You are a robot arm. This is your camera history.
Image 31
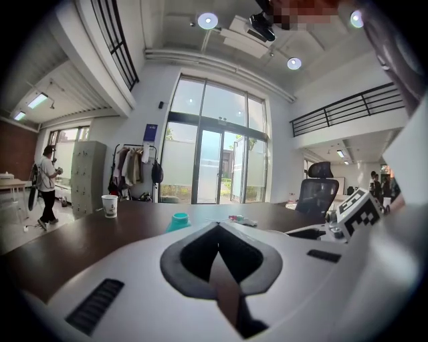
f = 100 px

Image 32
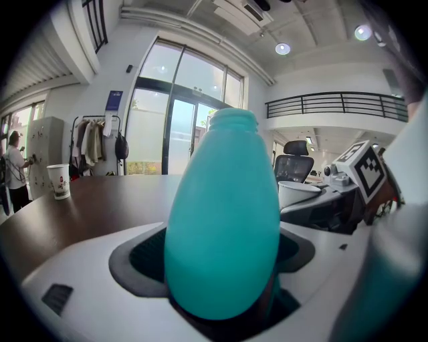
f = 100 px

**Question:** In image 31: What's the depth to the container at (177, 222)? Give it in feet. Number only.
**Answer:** 0.4

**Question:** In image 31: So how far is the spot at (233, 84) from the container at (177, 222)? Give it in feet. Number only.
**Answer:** 14.7

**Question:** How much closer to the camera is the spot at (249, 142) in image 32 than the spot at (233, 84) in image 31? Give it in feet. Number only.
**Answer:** 9.7

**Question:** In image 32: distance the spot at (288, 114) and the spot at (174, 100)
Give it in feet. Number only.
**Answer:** 13.0

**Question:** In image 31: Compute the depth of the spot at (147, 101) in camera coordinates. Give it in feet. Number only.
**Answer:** 6.9

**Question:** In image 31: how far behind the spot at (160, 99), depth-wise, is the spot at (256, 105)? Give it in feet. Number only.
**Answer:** 4.2

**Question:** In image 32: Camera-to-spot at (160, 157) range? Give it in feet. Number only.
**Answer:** 7.6

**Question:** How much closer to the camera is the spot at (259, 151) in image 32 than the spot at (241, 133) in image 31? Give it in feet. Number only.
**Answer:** 10.1

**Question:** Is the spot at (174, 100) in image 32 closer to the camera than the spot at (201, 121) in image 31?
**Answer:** Yes

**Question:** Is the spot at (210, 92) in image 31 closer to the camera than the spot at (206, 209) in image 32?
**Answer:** No

